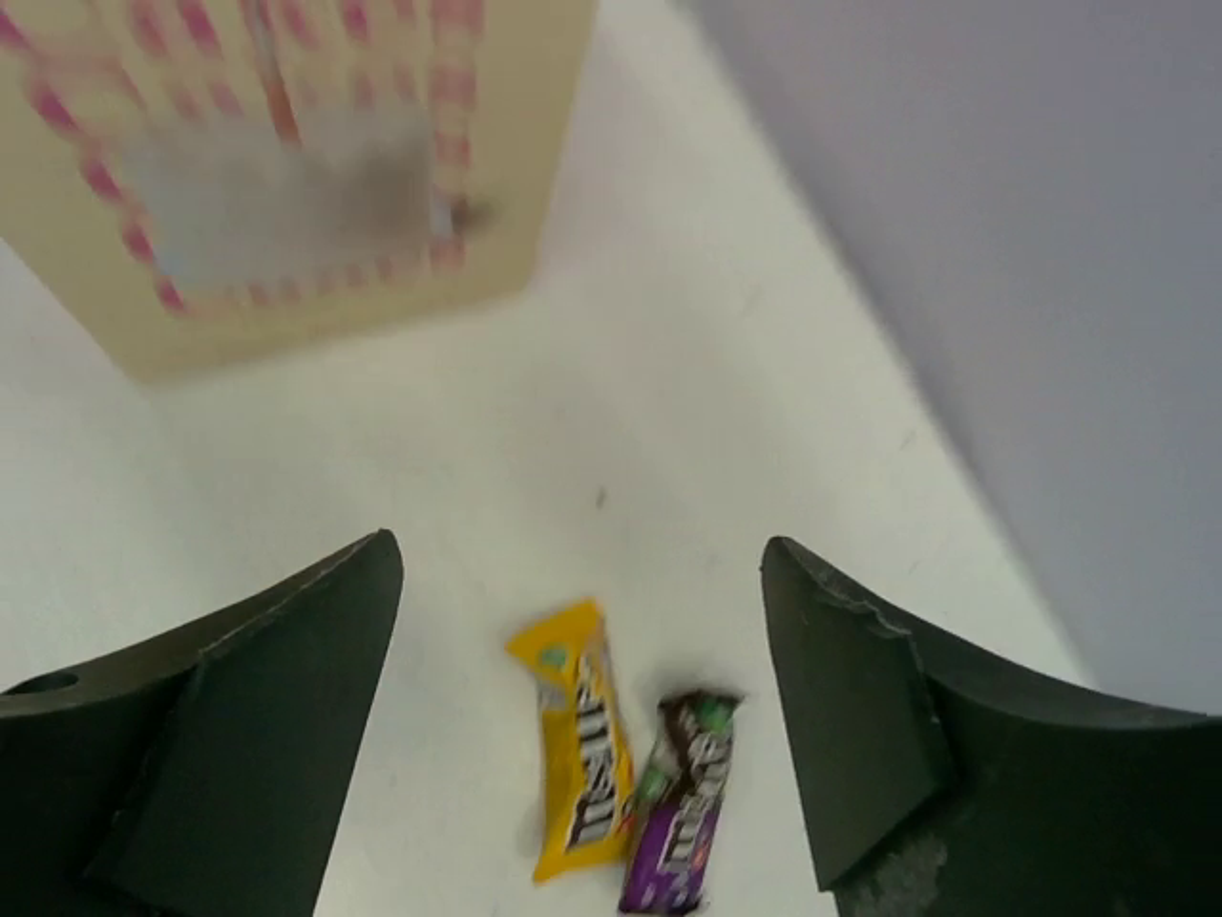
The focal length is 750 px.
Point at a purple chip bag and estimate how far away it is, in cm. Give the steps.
Pixel: (680, 791)
Endpoints: (636, 794), (718, 812)
Size in pixels = √((718 - 636)² + (812 - 794)²) = 84 px
Physical size ≈ 4.2 cm
Distance from the camera = focal length · physical size / size in pixels = 750 · 4.2 / 84 = 37.5 cm
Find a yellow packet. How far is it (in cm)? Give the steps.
Pixel: (587, 763)
Endpoints: (558, 613), (588, 866)
Size in pixels = √((588 - 558)² + (866 - 613)²) = 255 px
Physical size ≈ 12.3 cm
Distance from the camera = focal length · physical size / size in pixels = 750 · 12.3 / 255 = 36.2 cm
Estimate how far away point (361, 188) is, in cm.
29.3
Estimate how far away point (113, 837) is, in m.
0.065
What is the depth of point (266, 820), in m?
0.092
